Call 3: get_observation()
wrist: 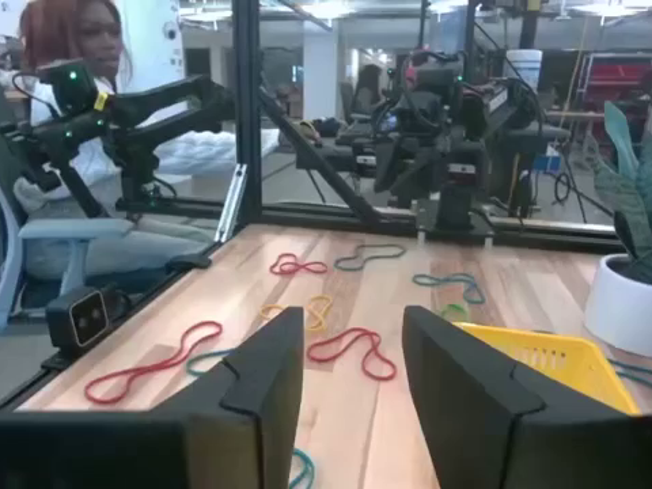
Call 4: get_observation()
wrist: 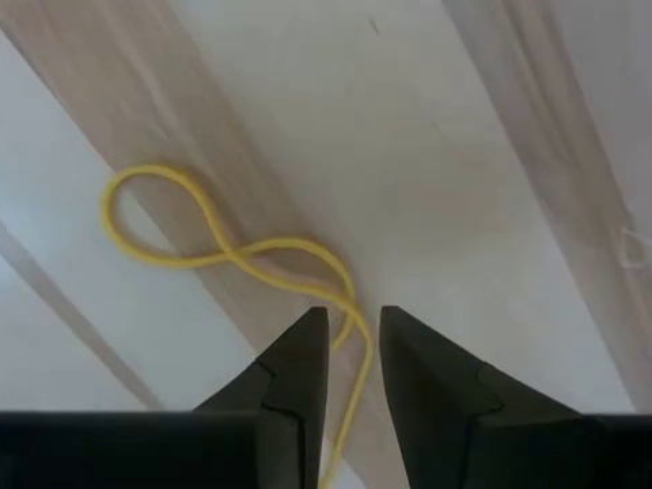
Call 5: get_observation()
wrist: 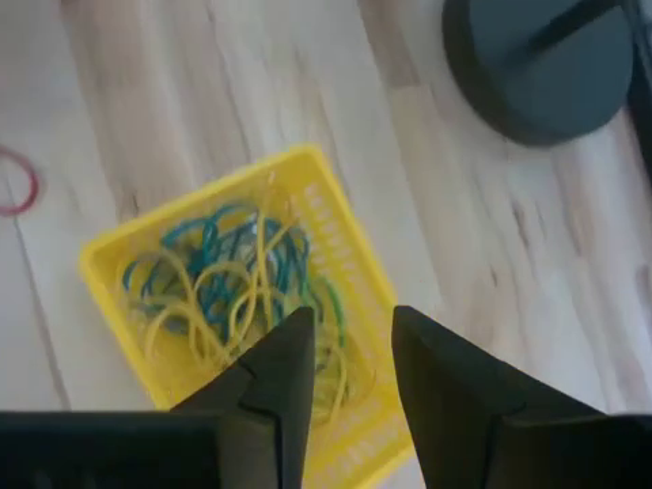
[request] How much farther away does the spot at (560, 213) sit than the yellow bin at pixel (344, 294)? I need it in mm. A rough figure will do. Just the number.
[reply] 92
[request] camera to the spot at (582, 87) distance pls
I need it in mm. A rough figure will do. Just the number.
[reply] 317
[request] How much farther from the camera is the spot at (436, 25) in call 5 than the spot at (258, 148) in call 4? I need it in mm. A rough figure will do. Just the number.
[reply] 199
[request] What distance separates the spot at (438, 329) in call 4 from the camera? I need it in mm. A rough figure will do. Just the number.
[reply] 133
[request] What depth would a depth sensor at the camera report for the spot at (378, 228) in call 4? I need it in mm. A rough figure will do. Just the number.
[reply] 121
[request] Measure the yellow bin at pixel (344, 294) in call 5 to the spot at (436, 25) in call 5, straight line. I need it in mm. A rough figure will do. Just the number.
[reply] 205
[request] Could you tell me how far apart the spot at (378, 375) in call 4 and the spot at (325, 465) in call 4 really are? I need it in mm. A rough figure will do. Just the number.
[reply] 41
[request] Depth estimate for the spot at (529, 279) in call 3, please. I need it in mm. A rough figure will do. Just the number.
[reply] 611
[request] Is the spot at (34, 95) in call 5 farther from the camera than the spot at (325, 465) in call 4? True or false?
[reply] true
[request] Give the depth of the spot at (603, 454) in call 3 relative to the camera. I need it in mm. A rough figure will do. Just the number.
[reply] 44
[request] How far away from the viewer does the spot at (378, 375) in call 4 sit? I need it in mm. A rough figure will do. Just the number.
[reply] 139
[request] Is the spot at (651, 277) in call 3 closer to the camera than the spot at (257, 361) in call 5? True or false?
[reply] false
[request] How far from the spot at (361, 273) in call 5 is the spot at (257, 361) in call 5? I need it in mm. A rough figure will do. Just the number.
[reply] 149
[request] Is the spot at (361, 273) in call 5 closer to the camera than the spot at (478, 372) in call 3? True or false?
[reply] false
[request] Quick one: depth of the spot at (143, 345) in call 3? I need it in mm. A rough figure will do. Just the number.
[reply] 426
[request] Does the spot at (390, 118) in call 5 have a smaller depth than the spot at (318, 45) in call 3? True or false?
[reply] true
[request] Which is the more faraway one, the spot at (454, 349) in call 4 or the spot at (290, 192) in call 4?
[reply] spot at (290, 192) in call 4
